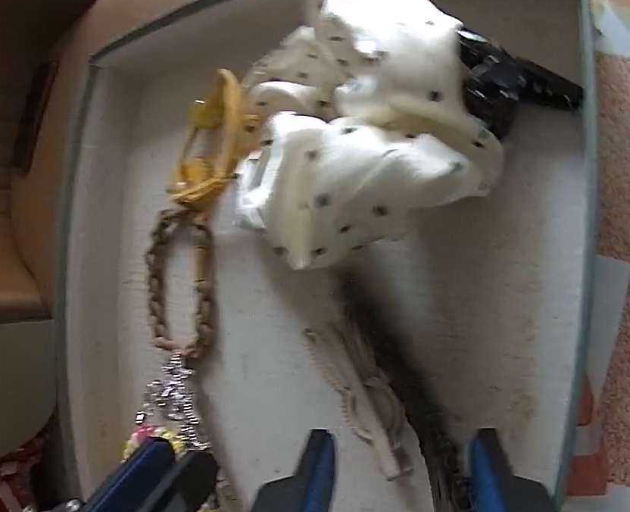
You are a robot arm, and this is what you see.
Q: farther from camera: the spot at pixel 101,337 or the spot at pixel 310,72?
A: spot at pixel 101,337
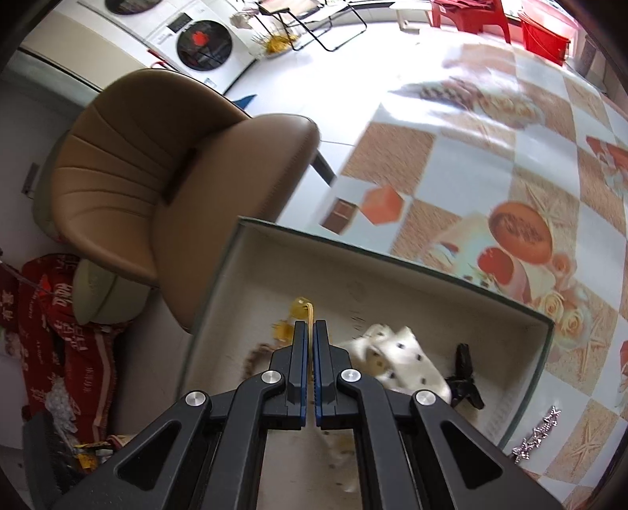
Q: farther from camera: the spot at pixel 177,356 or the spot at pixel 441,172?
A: spot at pixel 177,356
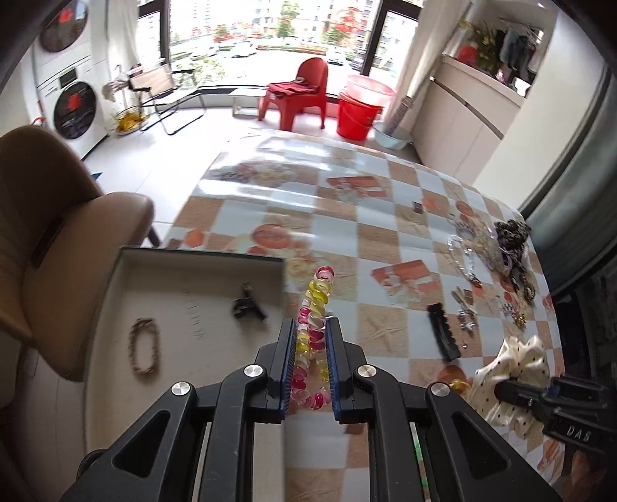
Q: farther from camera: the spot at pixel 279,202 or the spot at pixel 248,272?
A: spot at pixel 279,202
